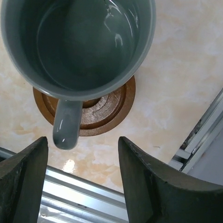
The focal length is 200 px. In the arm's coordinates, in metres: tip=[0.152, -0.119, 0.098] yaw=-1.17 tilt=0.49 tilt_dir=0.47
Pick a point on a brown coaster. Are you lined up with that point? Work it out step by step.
Brown coaster: pixel (109, 109)
Where the gripper would land: (87, 104)
Offset right in the image ~ 0.026 m
Offset up in the image ~ -0.006 m
Image right, in the arm's axes = (cos(yaw), sin(yaw)) = (cos(-1.17), sin(-1.17)) = (0.390, -0.921)
Image up, in the arm's axes = (-sin(yaw), cos(yaw)) = (0.921, 0.390)
Move = offset right * image right + offset up * image up = 0.026 * (0.390, -0.921) + (-0.006) * (0.921, 0.390) = (0.005, -0.026) m
Target = tip + move = (0.152, -0.119) + (0.005, -0.026) = (0.157, -0.145) m
Distance to move = sqrt(0.005**2 + (-0.026)**2) = 0.026 m
Lined up (within 0.02 m)? 0.026 >= 0.02, so no
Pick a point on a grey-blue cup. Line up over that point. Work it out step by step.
Grey-blue cup: pixel (77, 44)
Where the gripper would land: (87, 104)
Offset right in the image ~ -0.009 m
Offset up in the image ~ 0.064 m
Image right, in the arm's axes = (cos(yaw), sin(yaw)) = (cos(-1.17), sin(-1.17)) = (0.390, -0.921)
Image up, in the arm's axes = (-sin(yaw), cos(yaw)) = (0.921, 0.390)
Move = offset right * image right + offset up * image up = -0.009 * (0.390, -0.921) + 0.064 * (0.921, 0.390) = (0.055, 0.033) m
Target = tip + move = (0.152, -0.119) + (0.055, 0.033) = (0.207, -0.086) m
Distance to move = sqrt(0.055**2 + 0.033**2) = 0.064 m
Lined up to begin with (within 0.02 m)? 0.064 >= 0.02, so no
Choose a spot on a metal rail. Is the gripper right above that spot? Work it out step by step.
Metal rail: pixel (86, 186)
Where the gripper would land: (87, 104)
Offset right in the image ~ 0.000 m
Offset up in the image ~ -0.124 m
Image right, in the arm's axes = (cos(yaw), sin(yaw)) = (cos(-1.17), sin(-1.17)) = (0.390, -0.921)
Image up, in the arm's axes = (-sin(yaw), cos(yaw)) = (0.921, 0.390)
Move = offset right * image right + offset up * image up = 0.000 * (0.390, -0.921) + (-0.124) * (0.921, 0.390) = (-0.114, -0.048) m
Target = tip + move = (0.152, -0.119) + (-0.114, -0.048) = (0.038, -0.167) m
Distance to move = sqrt((-0.114)**2 + (-0.048)**2) = 0.124 m
Lined up (within 0.02 m)? 0.124 >= 0.02, so no
